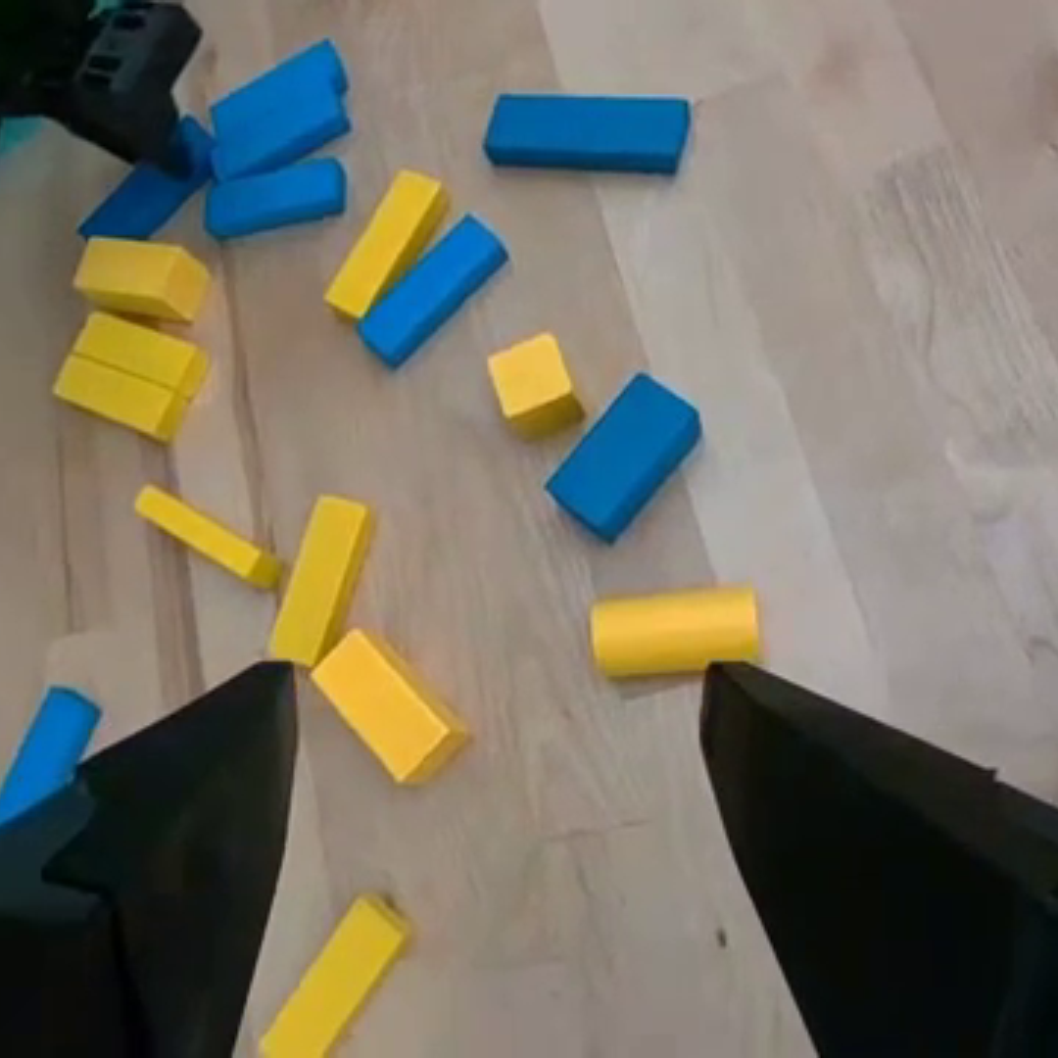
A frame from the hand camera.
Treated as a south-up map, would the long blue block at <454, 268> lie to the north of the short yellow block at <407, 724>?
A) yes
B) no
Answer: B
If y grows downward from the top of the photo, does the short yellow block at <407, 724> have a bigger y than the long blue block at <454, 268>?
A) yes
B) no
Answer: A
